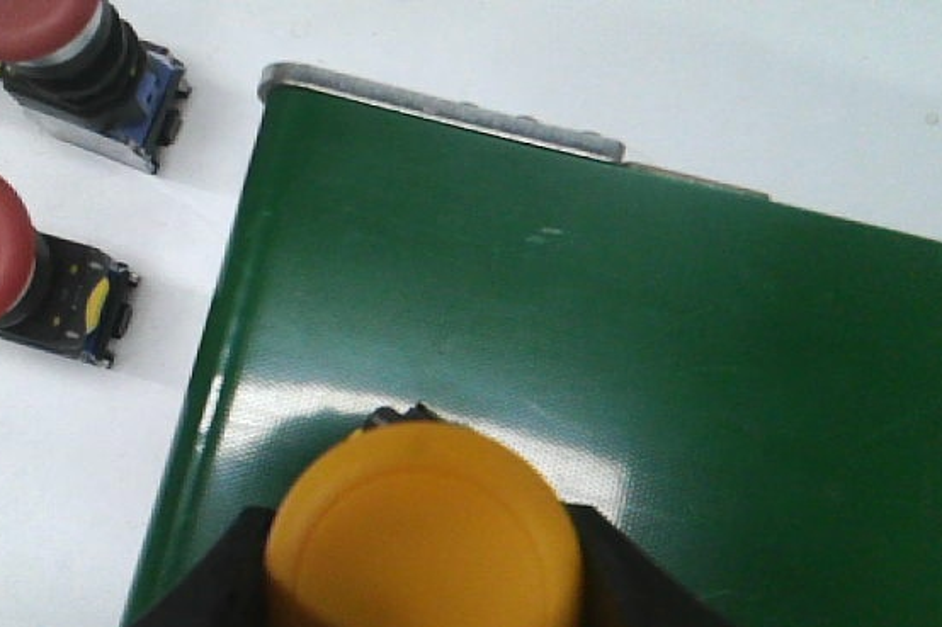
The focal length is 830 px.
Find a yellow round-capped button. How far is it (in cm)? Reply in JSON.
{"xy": [425, 587], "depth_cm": 9.9}
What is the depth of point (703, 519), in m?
0.171
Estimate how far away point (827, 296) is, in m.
0.176
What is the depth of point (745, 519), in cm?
17.1
